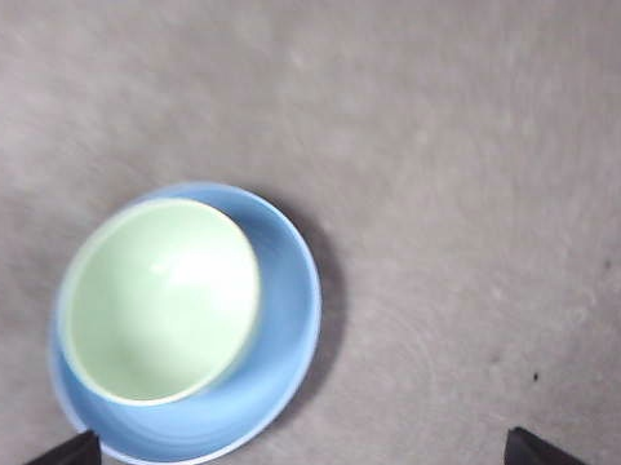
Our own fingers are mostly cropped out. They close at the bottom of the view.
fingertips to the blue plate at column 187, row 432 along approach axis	223mm
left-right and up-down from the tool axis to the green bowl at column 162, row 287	Left 101mm, down 64mm
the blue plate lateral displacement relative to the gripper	Left 76mm
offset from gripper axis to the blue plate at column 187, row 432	Left 76mm, down 142mm
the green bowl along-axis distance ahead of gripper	288mm
